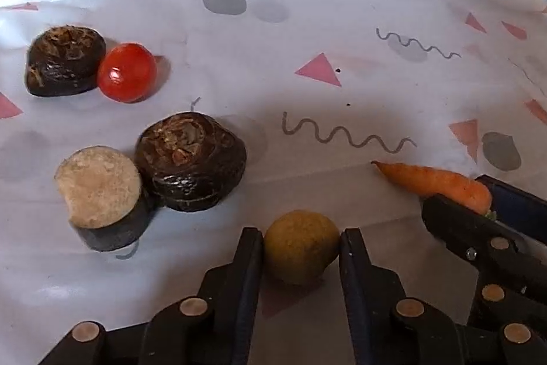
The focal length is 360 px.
A scanner reads this picture one horizontal line at a time, beginning with the bottom line. Which of the carrot located at 437,182 or the red tomato located at 127,72 does it reach first?
[a] the carrot [b] the red tomato
[a] the carrot

Which way, left or right, should the view swing so the shot moves off the small yellow-brown round fruit located at 303,246 and onto the carrot located at 437,182?
[a] left [b] right
[b] right

Suppose a tracker confused the two and placed the small yellow-brown round fruit located at 303,246 at the carrot located at 437,182's location. In the image, is its error toward the left or right?
[a] right [b] left
[a] right

Which way should the wrist camera pan, left or right, to bring the red tomato located at 127,72 to the middle of the image?
[a] left [b] right
[a] left

